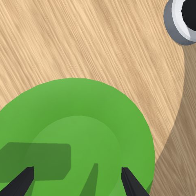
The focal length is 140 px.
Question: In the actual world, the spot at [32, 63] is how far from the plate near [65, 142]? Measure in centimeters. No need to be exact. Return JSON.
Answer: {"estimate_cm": 11}

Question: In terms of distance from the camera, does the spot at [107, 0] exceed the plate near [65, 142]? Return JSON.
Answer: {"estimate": true}

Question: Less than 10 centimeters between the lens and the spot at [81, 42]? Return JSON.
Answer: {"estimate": false}

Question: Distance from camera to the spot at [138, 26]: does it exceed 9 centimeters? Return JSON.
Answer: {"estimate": true}

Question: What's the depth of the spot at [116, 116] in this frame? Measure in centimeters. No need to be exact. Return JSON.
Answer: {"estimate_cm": 20}

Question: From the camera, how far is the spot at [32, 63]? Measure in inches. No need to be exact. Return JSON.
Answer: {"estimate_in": 7}

